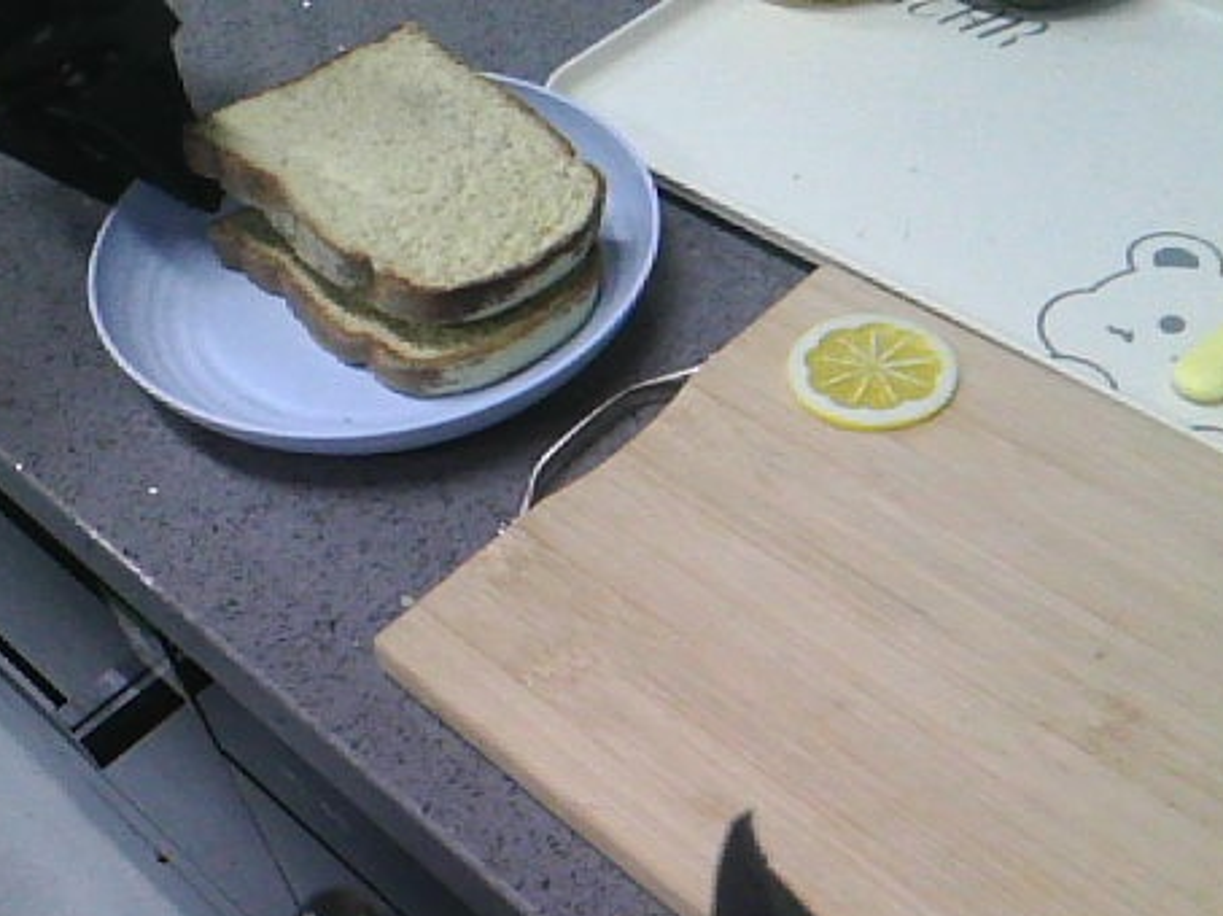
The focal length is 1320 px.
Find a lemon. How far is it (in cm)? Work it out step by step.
Location: (866, 370)
Edge pixels: (787, 373), (957, 373)
Size in the image = 957 - 787 = 170 px
Actual size ≈ 5.8 cm
Distance = focal length × actual size / size in the image = 1320 × 5.8 / 170 = 45.0 cm
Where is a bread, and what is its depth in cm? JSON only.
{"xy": [424, 189], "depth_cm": 49.0}
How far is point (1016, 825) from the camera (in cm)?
36.0
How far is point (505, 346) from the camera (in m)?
0.486
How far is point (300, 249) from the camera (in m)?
0.499
